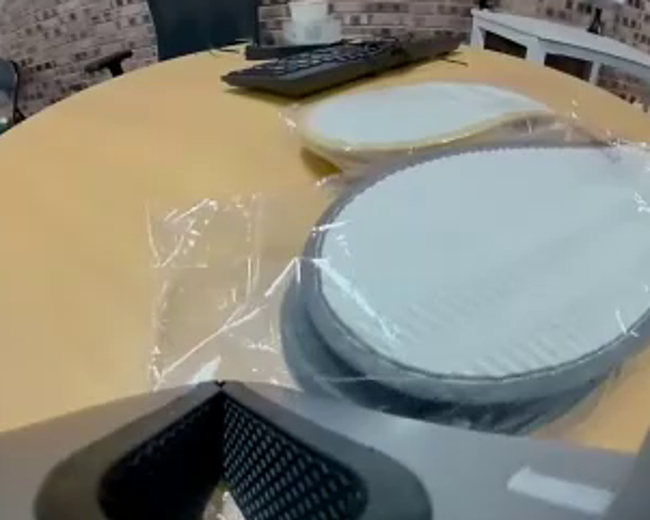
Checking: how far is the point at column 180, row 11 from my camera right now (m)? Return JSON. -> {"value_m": 1.004}
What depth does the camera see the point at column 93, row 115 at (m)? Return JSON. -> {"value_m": 0.332}
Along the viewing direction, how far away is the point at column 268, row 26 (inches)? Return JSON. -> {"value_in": 54.6}
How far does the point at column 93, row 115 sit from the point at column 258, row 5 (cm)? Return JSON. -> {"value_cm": 103.7}
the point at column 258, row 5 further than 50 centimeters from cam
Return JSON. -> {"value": true}
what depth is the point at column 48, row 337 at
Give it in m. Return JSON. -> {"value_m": 0.116}
